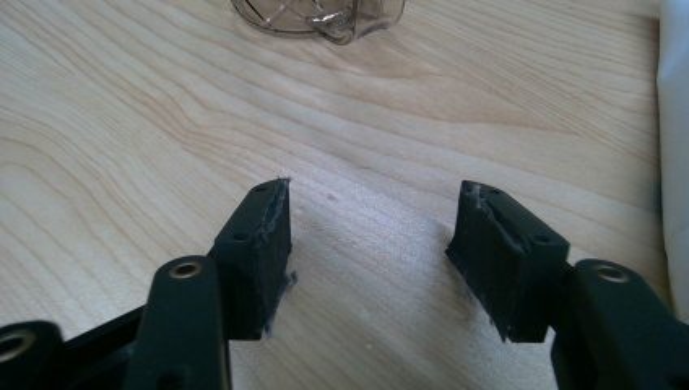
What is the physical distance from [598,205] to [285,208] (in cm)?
10.1

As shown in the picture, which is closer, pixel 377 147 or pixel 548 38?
pixel 377 147

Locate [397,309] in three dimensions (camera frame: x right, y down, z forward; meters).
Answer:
(0.015, 0.032, 0.100)

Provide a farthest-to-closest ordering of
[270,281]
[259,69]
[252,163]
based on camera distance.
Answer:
[259,69]
[252,163]
[270,281]

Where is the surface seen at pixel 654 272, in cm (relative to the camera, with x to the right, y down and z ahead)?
(9.2, 2.3, 10.4)

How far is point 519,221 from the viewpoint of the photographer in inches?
2.95

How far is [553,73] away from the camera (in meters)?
0.142

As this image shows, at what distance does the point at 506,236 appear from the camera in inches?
2.93

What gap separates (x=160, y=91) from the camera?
0.142 m

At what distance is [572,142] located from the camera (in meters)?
0.126

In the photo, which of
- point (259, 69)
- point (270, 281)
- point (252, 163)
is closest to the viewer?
point (270, 281)

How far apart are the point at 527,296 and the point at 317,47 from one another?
127 mm

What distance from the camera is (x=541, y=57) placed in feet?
0.481

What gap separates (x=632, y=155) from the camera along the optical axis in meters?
0.123

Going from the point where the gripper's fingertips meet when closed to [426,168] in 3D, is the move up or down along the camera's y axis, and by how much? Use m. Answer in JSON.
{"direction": "up", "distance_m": 0.018}

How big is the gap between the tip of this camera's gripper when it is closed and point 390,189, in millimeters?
14

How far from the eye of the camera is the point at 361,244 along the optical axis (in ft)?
0.359

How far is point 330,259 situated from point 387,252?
0.018 m

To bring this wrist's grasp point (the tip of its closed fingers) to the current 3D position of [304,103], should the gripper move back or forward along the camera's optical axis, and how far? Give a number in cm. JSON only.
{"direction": "forward", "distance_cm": 2.5}

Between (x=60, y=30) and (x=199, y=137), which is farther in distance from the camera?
(x=60, y=30)

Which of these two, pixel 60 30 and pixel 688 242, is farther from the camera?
pixel 60 30

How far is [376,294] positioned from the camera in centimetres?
10.2

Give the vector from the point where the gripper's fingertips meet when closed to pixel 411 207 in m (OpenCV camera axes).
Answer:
(0.013, -0.005, 0.003)

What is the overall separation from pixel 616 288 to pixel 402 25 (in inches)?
5.35

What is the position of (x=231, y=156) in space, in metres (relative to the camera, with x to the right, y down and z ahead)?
(-0.040, -0.014, 0.126)

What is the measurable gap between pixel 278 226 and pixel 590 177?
106 mm

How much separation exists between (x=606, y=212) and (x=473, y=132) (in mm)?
50
